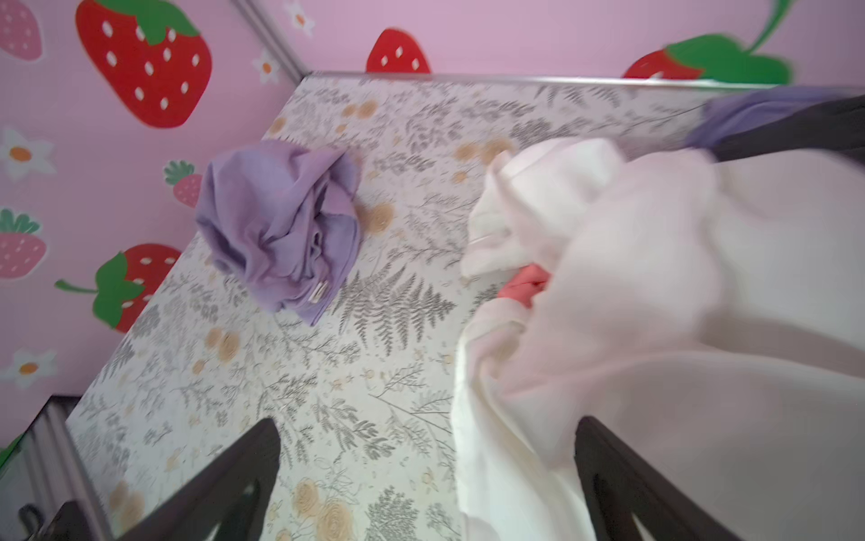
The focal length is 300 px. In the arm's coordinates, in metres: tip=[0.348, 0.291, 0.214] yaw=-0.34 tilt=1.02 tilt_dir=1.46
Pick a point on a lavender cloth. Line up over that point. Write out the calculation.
Lavender cloth: at (275, 211)
Going straight down, the gripper lands at: (505, 441)
Offset right in the picture ≈ -0.242 m
Offset up in the picture ≈ 0.239 m
Picture right, in the arm's axes = (cos(yaw), sin(yaw)) = (cos(-0.34), sin(-0.34)) = (0.943, -0.333)
Picture up, in the arm's axes = (-sin(yaw), cos(yaw)) = (0.333, 0.943)
Move = offset right × picture right + offset up × picture up = -0.242 × (0.943, -0.333) + 0.239 × (0.333, 0.943) = (-0.149, 0.306) m
Target = tip + move = (0.348, 0.291) + (-0.149, 0.306) = (0.199, 0.597) m
Distance to move = √((-0.149)² + 0.306²) = 0.340 m
Lined up before the move (within 0.02 m)? 0.340 ≥ 0.02, so no
